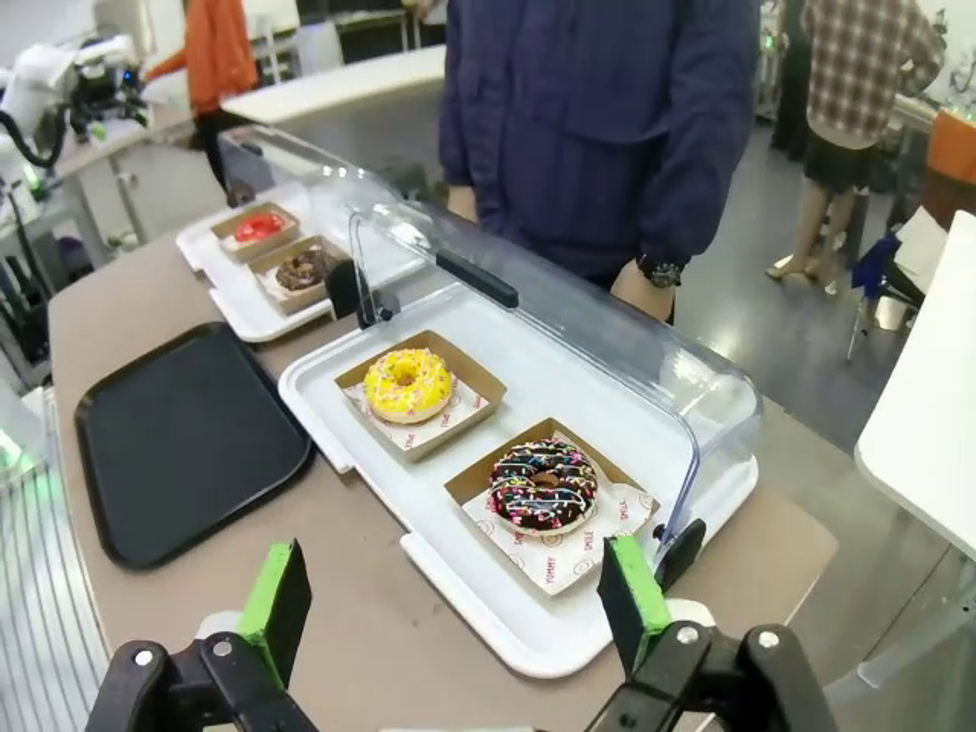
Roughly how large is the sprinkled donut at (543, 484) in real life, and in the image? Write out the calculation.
Real size ≈ 9.0 cm
Edge pixels: (491, 487), (597, 487)
Size in the image = 597 - 491 = 106 px
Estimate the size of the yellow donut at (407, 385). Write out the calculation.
Real size ≈ 9.1 cm
Edge pixels: (365, 386), (452, 386)
Size in the image = 452 - 365 = 87 px
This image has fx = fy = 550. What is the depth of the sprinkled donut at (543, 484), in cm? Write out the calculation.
Distance = focal length × real size / size in the image = 550 × 9.0 / 106 = 46.7 cm
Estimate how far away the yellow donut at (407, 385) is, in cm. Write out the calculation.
Distance = focal length × real size / size in the image = 550 × 9.1 / 87 = 57.5 cm
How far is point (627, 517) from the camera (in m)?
0.452
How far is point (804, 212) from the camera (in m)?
2.090
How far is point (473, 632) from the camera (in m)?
0.406
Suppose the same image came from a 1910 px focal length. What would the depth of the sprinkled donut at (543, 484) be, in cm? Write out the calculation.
Distance = focal length × real size / size in the image = 1910 × 9.0 / 106 = 162.2 cm
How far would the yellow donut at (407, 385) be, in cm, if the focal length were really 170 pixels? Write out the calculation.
Distance = focal length × real size / size in the image = 170 × 9.1 / 87 = 17.8 cm
